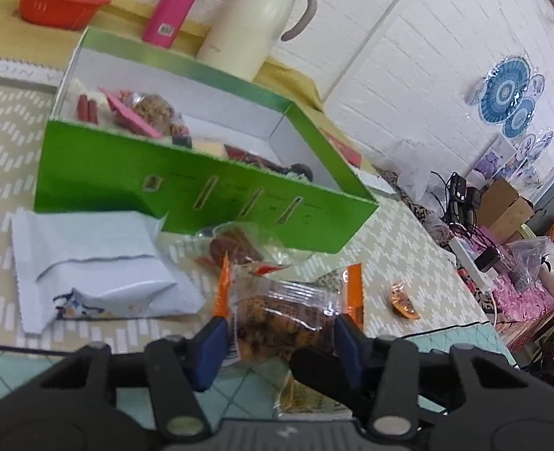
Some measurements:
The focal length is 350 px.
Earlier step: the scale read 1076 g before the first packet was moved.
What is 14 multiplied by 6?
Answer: 84
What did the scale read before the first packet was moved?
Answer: 1076 g
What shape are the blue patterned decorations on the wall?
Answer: They are round.
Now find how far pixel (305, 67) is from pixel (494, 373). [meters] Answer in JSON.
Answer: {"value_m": 0.847}
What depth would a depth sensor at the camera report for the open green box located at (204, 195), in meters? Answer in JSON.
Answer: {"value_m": 0.228}
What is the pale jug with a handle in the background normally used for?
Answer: It is normally used for holding and pouring drinks.
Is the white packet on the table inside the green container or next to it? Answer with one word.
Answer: Next
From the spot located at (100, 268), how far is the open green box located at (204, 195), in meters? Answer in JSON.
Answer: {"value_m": 0.090}
